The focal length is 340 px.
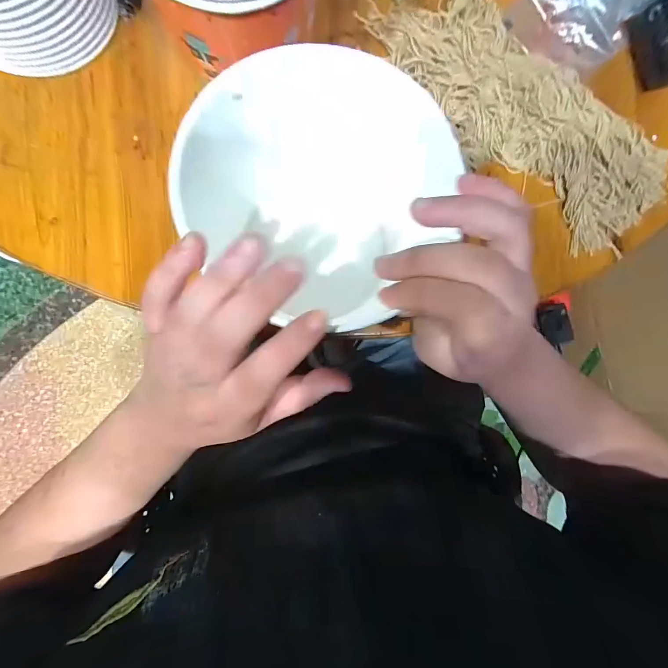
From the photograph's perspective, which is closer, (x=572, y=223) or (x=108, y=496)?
(x=108, y=496)

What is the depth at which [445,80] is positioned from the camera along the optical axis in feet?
1.19

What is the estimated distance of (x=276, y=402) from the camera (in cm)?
23.0

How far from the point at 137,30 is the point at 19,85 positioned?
0.13 m

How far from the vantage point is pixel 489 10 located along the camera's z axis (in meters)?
0.38

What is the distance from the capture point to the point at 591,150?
0.38 metres

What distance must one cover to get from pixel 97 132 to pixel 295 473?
0.40 metres

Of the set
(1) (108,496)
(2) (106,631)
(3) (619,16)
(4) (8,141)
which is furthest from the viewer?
(3) (619,16)

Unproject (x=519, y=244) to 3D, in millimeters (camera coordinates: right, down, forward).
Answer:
(100, -48, 182)

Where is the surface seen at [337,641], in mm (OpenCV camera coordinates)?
(2, 179, 204)

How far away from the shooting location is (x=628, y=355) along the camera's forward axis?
0.68 meters

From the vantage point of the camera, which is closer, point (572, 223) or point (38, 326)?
point (572, 223)

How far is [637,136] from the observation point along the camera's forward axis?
15.47 inches

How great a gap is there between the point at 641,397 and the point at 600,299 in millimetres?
211

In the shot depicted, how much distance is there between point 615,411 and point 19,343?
1.41m

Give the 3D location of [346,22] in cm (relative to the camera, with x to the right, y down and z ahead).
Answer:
(1.4, -34.8, 37.6)

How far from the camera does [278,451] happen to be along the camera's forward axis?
29.3 cm

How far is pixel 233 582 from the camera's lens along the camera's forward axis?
216mm

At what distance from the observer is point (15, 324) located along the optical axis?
103.8 cm

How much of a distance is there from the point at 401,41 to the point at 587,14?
0.743 ft

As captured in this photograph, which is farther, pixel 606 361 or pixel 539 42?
pixel 606 361

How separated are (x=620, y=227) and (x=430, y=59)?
0.29m

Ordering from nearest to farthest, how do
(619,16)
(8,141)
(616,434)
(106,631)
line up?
(106,631), (616,434), (8,141), (619,16)
